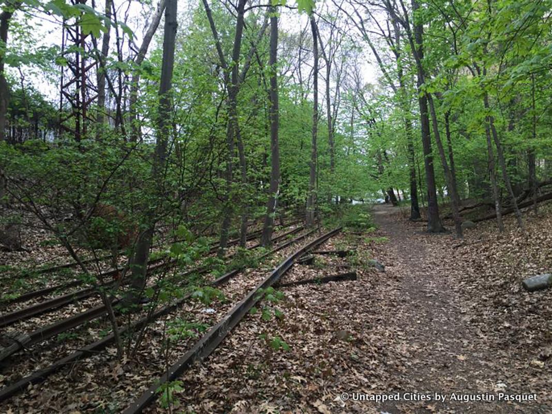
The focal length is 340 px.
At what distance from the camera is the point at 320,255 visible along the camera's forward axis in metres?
12.1

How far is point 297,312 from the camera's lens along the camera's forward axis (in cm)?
667

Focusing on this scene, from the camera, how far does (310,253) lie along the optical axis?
476 inches

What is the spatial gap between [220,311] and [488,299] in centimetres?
538

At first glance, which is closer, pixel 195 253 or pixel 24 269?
pixel 195 253

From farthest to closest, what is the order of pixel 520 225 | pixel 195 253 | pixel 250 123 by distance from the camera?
pixel 520 225 → pixel 250 123 → pixel 195 253

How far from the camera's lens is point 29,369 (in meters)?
4.32

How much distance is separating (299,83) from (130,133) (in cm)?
2380

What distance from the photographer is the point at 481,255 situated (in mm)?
10430

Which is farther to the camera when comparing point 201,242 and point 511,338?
point 511,338

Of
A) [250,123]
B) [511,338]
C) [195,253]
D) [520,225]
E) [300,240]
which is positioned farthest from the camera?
[300,240]

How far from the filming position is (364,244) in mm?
14758

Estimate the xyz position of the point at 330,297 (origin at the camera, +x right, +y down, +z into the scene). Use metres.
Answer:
(1.24, 2.03, 7.73)

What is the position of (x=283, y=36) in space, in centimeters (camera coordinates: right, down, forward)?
(55, -1303, 2623)

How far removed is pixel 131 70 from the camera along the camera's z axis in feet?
20.1

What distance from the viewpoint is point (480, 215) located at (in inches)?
709

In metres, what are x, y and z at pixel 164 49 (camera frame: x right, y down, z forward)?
(-2.09, -2.95, 6.43)

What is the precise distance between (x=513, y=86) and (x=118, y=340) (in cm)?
657

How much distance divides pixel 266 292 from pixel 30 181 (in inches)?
123

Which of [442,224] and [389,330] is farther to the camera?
[442,224]

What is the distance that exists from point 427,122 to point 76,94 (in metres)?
16.0

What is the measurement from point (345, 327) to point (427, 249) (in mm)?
8705

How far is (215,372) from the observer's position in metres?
4.38
